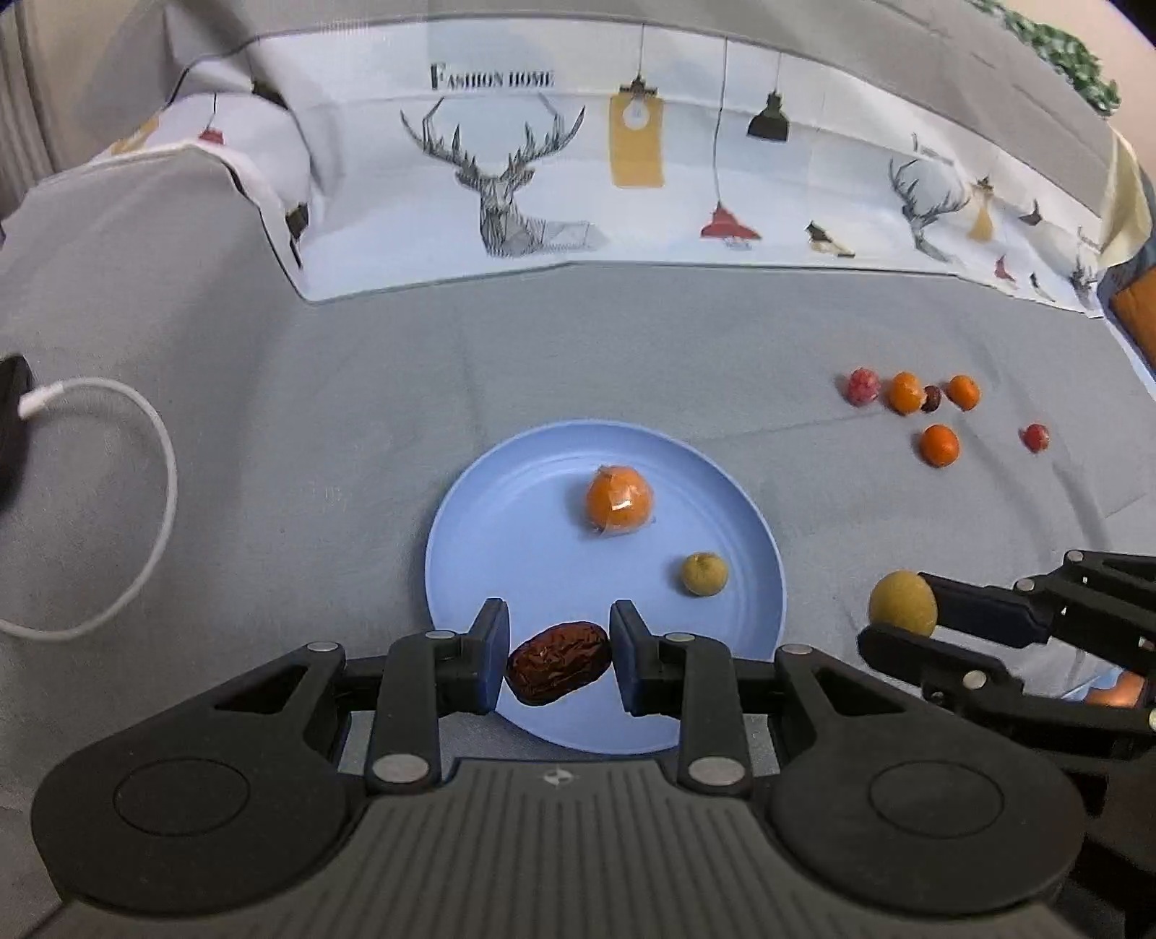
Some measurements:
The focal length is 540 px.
<question>Compared with 0.04 metres, is the small yellow-green fruit at column 705, row 575 wider? (Y/N)</question>
<answer>N.</answer>
<question>which direction in depth does the wrinkled dark-red date travel to get to the grey cloth at column 362, row 376: farther from the camera or closer to it?</question>
<answer>Farther.</answer>
<question>From the camera's point of view, does the small yellow-green fruit at column 705, row 575 need to move closer or farther to get to the wrinkled dark-red date?</question>
<answer>Closer.</answer>
<question>In comparison with the small yellow-green fruit at column 705, row 575, is the blue plate at column 492, row 535 positioned left or right in the photo?</question>
<answer>Left.</answer>
<question>To sit in the horizontal centre of the image, should the grey cloth at column 362, row 376 move right or left?</question>
<answer>Right.</answer>
